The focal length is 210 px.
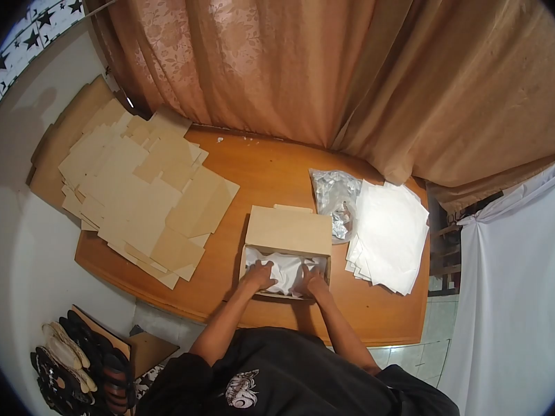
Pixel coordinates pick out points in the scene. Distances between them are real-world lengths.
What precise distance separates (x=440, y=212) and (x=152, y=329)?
242.0cm

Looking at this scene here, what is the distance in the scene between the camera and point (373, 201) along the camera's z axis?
0.79 meters

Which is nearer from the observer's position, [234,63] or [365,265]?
[234,63]

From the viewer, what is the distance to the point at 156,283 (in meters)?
0.63

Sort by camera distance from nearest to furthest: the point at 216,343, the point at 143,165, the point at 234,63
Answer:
1. the point at 216,343
2. the point at 234,63
3. the point at 143,165

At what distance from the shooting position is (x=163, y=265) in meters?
0.65

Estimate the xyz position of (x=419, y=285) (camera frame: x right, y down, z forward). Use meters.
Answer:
(0.567, 0.314, 0.682)

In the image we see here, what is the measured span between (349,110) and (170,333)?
1.60m

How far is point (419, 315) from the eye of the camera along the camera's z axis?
25.13 inches

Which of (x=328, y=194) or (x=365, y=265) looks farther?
(x=328, y=194)

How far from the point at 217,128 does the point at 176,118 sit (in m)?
0.20

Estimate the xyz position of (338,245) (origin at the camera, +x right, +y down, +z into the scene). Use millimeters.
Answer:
(217, 133, 733)

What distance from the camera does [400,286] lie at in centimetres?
66.1

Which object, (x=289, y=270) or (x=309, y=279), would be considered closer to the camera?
(x=309, y=279)

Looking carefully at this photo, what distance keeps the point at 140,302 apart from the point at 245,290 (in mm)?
1257

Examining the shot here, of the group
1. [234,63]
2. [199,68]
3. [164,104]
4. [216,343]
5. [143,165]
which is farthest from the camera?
[164,104]

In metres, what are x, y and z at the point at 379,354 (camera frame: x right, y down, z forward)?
(0.738, 1.089, 1.172)

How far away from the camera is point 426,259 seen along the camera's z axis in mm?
723

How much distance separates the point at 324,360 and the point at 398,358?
1.44 metres

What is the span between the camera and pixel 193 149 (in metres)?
0.79

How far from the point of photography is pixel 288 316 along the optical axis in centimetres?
63.5

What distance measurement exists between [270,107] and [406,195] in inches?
26.34

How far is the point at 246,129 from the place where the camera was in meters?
0.89
